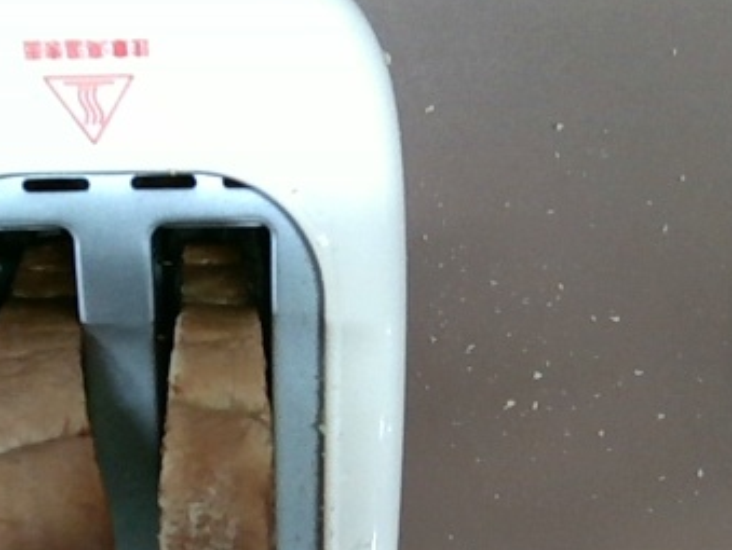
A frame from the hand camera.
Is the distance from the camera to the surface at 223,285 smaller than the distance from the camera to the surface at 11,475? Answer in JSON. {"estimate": false}
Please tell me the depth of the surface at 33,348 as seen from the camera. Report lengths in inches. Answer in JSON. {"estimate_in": 6.3}
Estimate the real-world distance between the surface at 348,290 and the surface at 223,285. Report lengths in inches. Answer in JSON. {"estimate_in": 1.1}
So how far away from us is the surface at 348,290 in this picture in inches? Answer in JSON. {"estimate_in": 7.1}
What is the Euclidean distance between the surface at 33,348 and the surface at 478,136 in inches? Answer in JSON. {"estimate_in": 9.0}
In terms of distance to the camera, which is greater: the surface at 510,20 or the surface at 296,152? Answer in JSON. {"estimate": "surface at 510,20"}
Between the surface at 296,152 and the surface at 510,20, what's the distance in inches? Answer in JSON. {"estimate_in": 7.8}
